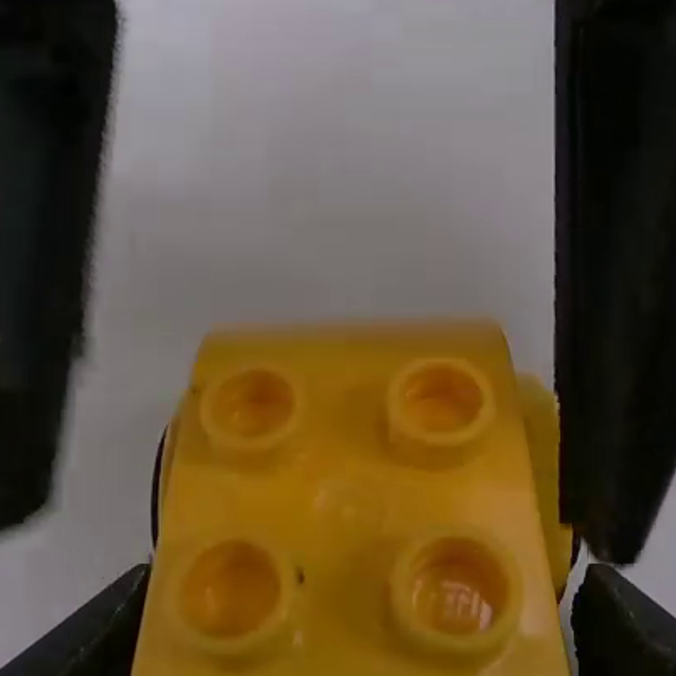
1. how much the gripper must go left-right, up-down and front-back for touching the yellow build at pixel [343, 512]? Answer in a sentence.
The displacement from the fingertips to the yellow build at pixel [343, 512] in the end-effector frame is 0.002 m left, 0.035 m up and 0.023 m back.
